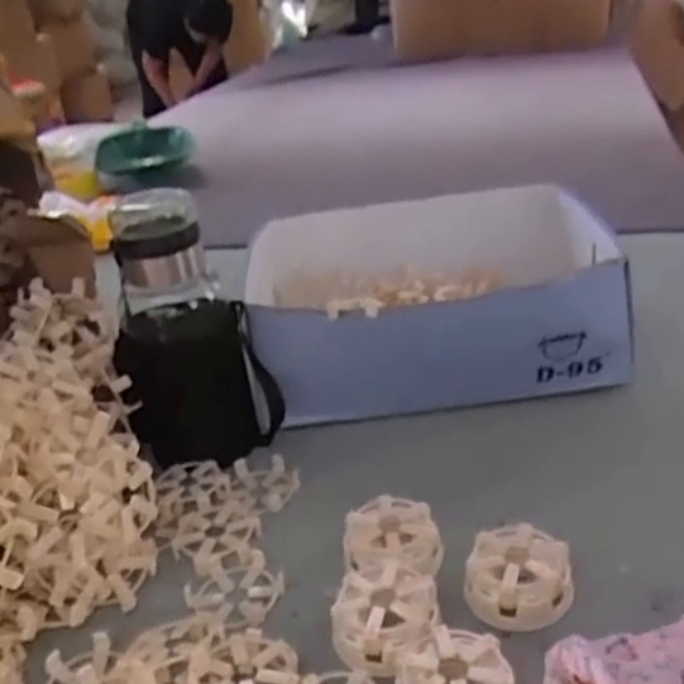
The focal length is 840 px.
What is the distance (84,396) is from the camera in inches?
23.09

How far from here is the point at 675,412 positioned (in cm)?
75.2

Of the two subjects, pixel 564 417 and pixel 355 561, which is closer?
pixel 355 561

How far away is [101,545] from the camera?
21.77 inches

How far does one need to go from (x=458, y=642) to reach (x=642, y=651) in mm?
144

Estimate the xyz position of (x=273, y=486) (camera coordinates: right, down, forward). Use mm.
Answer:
(-55, 116, 671)

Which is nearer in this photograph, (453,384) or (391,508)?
(391,508)

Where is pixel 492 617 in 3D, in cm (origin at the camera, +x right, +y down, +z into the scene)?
(9.3, 17.0, 51.0)

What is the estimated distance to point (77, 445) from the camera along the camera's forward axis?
0.56 metres

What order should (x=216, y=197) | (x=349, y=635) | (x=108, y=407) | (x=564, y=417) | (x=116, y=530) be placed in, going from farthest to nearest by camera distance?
(x=216, y=197)
(x=564, y=417)
(x=108, y=407)
(x=116, y=530)
(x=349, y=635)

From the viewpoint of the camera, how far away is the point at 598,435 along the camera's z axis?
752 mm

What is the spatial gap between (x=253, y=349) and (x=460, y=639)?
31.5cm

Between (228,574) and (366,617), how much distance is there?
12.4 centimetres

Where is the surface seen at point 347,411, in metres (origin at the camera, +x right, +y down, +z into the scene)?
(0.004, 0.061, 0.729)

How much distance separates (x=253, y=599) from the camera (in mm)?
556

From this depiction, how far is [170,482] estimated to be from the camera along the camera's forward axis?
2.208 feet

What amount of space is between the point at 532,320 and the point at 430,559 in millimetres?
221

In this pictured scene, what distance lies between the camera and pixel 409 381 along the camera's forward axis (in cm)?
70.8

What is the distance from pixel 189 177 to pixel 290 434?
100.5 centimetres

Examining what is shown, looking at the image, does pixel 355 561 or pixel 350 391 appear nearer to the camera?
pixel 355 561

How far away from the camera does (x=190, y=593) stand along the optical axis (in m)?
0.56

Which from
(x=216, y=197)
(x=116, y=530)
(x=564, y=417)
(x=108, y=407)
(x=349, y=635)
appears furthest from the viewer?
(x=216, y=197)

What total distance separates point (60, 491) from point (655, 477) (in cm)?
52.6
